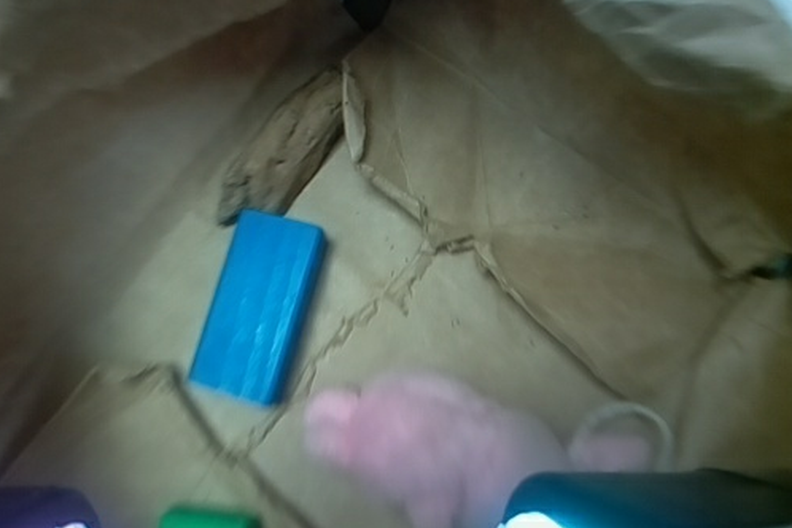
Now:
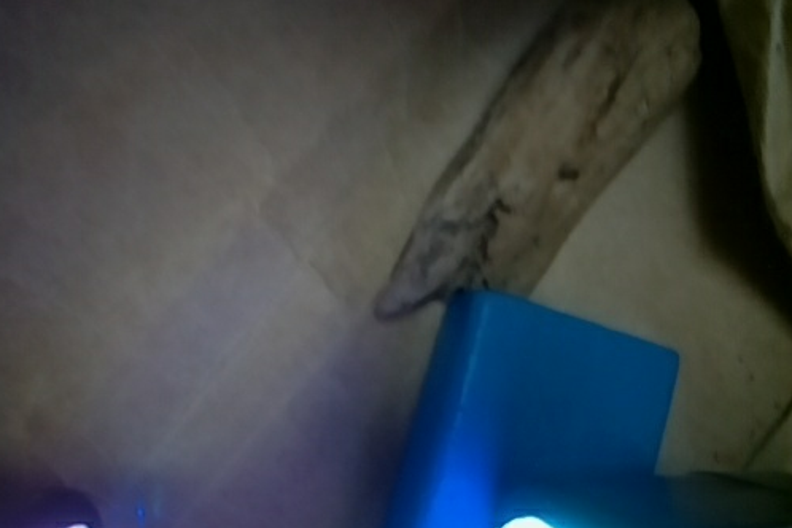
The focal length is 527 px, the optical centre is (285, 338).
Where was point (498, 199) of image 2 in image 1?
[246, 173]
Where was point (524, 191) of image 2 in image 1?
[255, 169]
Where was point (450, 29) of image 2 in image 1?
[248, 106]
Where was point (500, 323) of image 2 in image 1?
[249, 220]
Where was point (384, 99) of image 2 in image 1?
[220, 138]
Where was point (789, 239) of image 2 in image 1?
[372, 178]
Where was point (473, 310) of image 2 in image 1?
[240, 217]
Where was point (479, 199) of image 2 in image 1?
[240, 174]
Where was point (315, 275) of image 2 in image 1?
[195, 212]
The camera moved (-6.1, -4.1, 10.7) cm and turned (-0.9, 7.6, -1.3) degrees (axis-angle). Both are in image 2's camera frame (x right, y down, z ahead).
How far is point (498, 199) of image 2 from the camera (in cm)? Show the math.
Same point in image 1: (246, 173)
Lens distortion: small
Corrected for the turn = (246, 173) rotated by (0.9, -7.6, 1.3) degrees = (178, 159)
Parallax in x = 178 - 498 = -320 px
Pixels from centre = 178 - 285 = -107 px
Depth = (focal length * move right - pixels from centre * move ahead) / parallax = (527 * (-6.1) - (-107) * 10.7) / (-320) = (-3214.7 - (-1144.9)) / (-320) = -2069.8 / (-320) = 6.5 cm
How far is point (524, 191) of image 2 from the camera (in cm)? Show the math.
Same point in image 1: (255, 169)
Lens distortion: small
Corrected for the turn = (255, 169) rotated by (0.9, -7.6, 1.3) degrees = (188, 156)
Parallax in x = 188 - 524 = -336 px
Pixels from centre = 188 - 285 = -97 px
Depth = (focal length * move right - pixels from centre * move ahead) / parallax = (527 * (-6.1) - (-97) * 10.7) / (-336) = (-3214.7 - (-1037.9)) / (-336) = -2176.8 / (-336) = 6.5 cm
